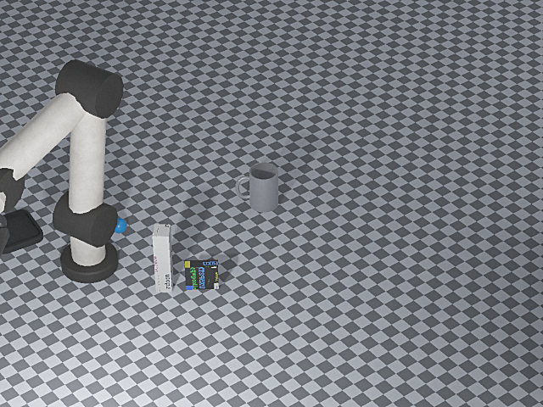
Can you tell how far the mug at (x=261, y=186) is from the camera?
13 feet
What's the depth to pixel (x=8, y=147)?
12 feet
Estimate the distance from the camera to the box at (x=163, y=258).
12 feet
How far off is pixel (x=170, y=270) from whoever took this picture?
12 feet
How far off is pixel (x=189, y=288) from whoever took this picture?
12 feet
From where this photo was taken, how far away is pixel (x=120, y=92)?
12 feet
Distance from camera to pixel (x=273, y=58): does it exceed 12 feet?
yes
